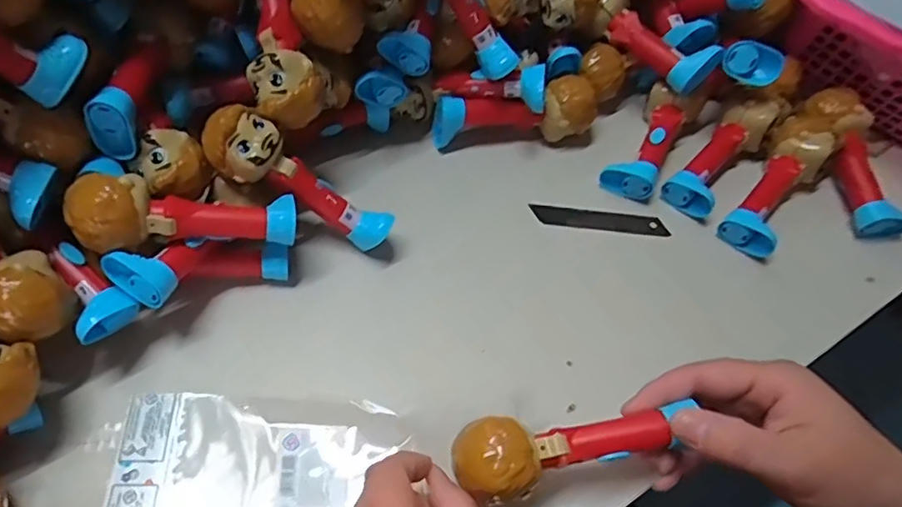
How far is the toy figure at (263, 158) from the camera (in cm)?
36.5
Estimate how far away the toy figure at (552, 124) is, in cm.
44.2
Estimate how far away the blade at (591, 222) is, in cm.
42.6
